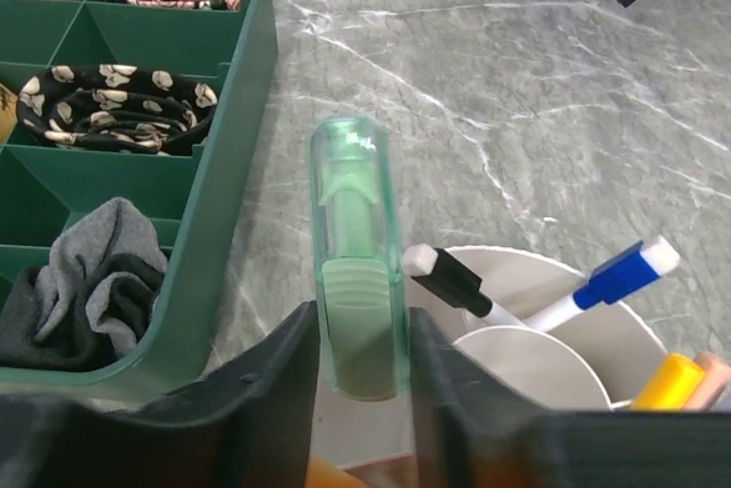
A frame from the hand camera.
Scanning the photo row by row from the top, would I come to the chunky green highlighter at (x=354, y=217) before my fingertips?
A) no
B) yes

B)

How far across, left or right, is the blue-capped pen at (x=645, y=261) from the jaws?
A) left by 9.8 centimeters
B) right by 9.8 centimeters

B)

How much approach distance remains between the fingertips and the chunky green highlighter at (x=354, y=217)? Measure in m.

0.014 meters

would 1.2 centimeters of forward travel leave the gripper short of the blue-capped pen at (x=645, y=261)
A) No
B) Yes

B)

